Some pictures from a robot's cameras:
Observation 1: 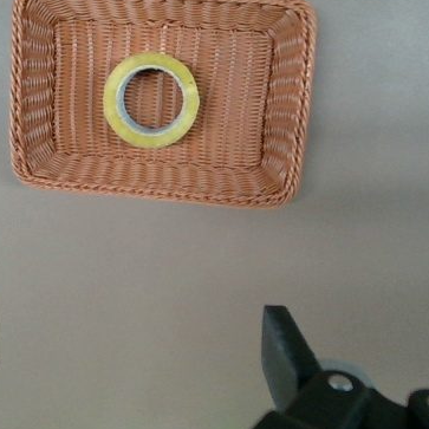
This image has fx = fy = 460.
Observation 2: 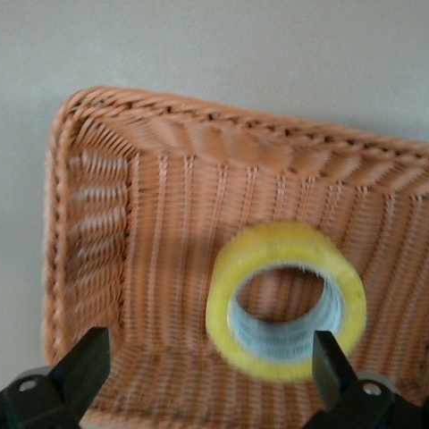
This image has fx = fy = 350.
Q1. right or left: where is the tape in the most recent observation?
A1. right

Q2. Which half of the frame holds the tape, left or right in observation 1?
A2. left

